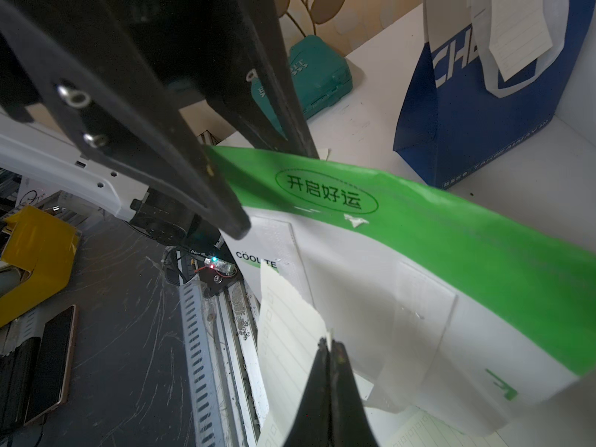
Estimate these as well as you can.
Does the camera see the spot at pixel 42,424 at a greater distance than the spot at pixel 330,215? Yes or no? yes
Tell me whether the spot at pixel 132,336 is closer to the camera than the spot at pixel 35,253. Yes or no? yes
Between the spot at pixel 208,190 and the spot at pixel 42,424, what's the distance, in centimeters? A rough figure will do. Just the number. 62
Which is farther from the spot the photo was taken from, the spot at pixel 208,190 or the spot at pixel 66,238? spot at pixel 66,238
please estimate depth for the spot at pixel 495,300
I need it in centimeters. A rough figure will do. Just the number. 8
